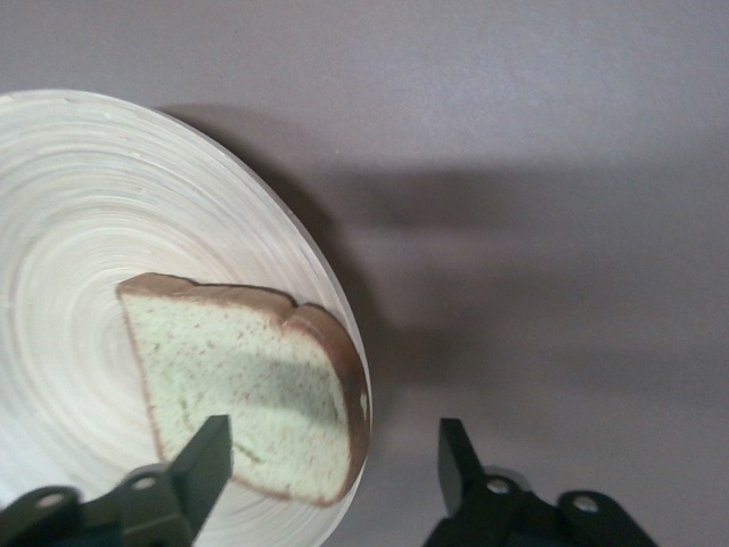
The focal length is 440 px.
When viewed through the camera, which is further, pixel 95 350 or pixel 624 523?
pixel 95 350

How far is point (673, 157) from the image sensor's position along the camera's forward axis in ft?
0.623

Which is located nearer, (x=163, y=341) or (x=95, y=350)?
(x=163, y=341)

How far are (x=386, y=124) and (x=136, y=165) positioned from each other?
128mm

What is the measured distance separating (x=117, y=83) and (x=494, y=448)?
29.1 cm

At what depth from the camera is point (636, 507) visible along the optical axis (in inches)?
9.37

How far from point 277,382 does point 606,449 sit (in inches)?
6.96

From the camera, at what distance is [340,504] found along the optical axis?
0.234 m

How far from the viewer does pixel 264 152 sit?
232 mm

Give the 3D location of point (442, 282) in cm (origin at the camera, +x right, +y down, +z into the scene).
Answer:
(3.9, 0.3, 22.9)

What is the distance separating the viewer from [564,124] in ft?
0.643

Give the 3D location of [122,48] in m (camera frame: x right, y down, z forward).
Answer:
(-0.131, -0.121, 0.234)

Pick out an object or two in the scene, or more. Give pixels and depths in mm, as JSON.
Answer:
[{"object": "plate", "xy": [91, 228], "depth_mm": 252}]

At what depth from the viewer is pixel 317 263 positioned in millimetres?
200

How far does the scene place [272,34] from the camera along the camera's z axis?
214mm

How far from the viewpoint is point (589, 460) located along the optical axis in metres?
0.237

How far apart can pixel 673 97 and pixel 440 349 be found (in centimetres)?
15.6

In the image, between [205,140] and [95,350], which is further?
[95,350]
